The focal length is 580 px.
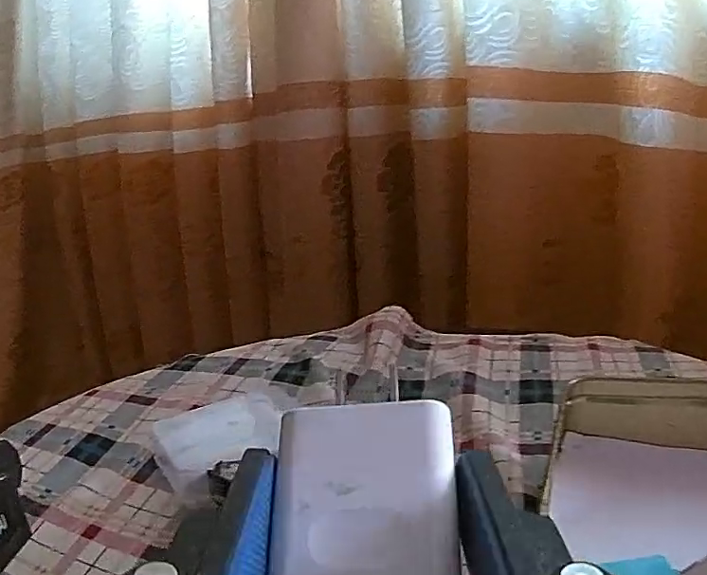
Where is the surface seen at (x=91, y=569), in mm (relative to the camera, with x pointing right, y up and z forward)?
(-115, -121, 213)

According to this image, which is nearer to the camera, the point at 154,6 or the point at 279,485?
the point at 279,485

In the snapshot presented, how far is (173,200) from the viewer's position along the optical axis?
0.897 meters

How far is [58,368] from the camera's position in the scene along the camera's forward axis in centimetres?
120.2

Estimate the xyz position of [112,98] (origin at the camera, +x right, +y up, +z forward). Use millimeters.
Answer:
(-421, 334, 919)

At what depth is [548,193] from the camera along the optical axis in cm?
54.9

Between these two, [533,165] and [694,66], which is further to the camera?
[533,165]

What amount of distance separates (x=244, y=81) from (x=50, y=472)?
0.583 m

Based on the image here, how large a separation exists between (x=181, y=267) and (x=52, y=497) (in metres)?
0.703

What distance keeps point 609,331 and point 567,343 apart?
0.192 metres

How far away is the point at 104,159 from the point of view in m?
0.968

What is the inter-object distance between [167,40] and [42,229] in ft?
1.816

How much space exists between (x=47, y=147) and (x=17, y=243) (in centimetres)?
21.2

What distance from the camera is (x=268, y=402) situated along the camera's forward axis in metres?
0.310

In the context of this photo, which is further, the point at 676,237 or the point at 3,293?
the point at 3,293

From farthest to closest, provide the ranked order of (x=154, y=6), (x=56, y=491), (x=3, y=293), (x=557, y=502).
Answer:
(x=3, y=293), (x=154, y=6), (x=56, y=491), (x=557, y=502)

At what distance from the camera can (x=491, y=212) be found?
22.30 inches

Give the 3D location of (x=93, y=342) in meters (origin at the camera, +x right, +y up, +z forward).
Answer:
(-0.564, -0.113, 1.169)

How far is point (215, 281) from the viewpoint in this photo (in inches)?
33.82

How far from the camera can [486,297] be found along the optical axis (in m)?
0.598

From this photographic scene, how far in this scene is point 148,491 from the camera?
10.48 inches

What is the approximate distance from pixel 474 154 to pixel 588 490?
1.287 ft

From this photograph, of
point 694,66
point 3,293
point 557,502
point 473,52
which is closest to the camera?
point 557,502
